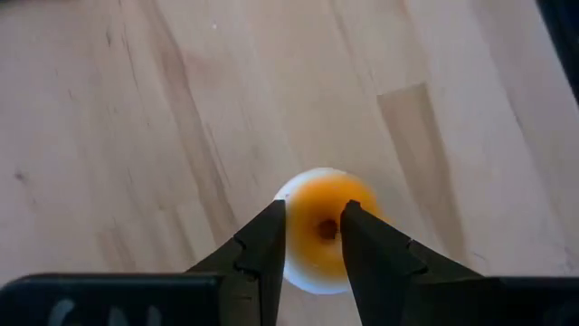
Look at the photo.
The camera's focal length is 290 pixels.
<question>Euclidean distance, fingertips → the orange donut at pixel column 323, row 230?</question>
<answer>0.006 m</answer>
